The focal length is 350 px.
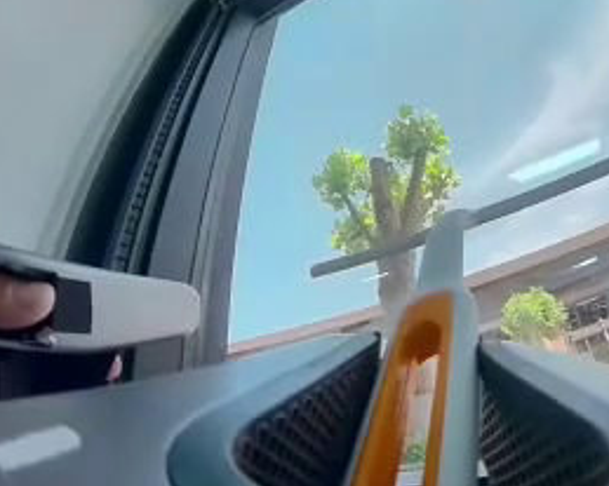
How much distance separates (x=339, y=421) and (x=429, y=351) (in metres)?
0.03

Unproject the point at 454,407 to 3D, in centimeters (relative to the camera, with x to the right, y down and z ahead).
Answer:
(3.5, 4.3, 8.3)

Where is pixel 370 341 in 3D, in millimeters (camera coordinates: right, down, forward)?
(19, 30, 108)

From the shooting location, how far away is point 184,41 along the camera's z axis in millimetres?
559

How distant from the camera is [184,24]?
0.57 m

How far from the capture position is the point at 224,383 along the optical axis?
78 mm

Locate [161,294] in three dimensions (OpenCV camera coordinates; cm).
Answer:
(-6.3, 2.3, 16.5)

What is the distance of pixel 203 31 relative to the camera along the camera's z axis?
54.7cm

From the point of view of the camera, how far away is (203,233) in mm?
450

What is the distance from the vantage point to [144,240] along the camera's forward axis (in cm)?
39.4

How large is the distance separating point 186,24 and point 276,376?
669mm

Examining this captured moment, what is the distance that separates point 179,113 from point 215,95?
7.7 centimetres

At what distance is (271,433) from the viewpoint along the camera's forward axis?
0.07m

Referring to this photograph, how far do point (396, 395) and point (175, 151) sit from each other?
42.7 centimetres

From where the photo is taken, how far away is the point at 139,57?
0.51 meters

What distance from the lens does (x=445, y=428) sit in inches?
3.06

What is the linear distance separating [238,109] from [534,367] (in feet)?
1.88
